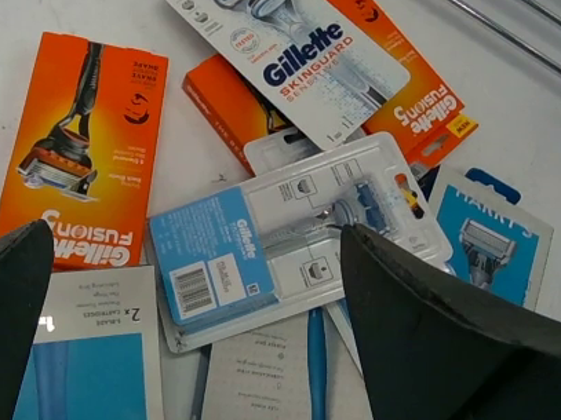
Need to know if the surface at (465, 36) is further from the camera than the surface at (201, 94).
Yes

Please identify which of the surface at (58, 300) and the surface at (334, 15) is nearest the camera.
Of the surface at (334, 15) and the surface at (58, 300), the one nearer the lens is the surface at (58, 300).

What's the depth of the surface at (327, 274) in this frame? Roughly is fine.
In camera coordinates, the surface at (327, 274) has a depth of 0.37 m.

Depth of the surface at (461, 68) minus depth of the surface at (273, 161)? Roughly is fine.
The distance from the camera to the surface at (461, 68) exceeds that to the surface at (273, 161) by 0.13 m.

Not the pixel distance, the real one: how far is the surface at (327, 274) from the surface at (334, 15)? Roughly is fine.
The surface at (334, 15) lies at a distance from the surface at (327, 274) of about 0.22 m.

